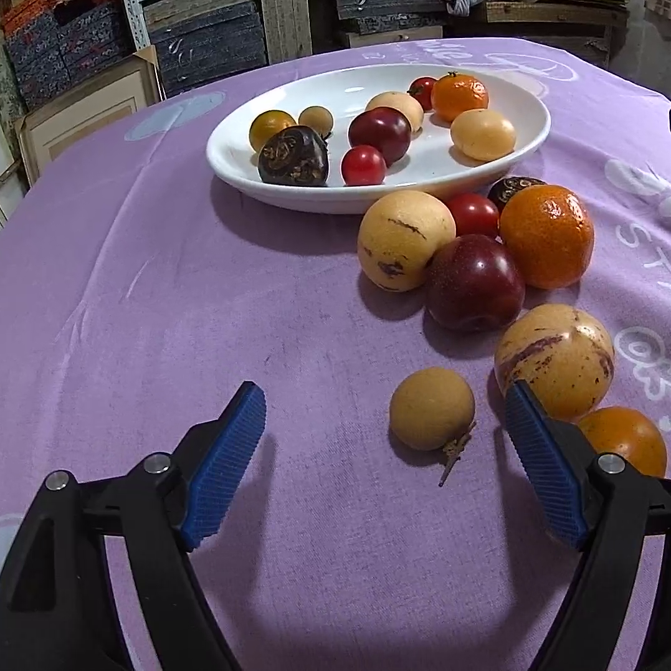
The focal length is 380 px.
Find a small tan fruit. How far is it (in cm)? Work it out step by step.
Pixel: (432, 407)
Edge pixels: (389, 409), (475, 409)
Size in pixels = 475 - 389 = 86 px
Actual size ≈ 2.9 cm
Distance from the camera = focal length × actual size / size in pixels = 380 × 2.9 / 86 = 12.8 cm
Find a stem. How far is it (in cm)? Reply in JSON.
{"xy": [456, 452], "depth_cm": 12.5}
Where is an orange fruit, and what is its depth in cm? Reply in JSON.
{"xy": [625, 437], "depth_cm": 9.1}
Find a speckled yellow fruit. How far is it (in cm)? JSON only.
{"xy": [554, 361], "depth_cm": 11.2}
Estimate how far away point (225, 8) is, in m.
0.961
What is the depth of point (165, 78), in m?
1.052
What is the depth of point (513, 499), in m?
0.112
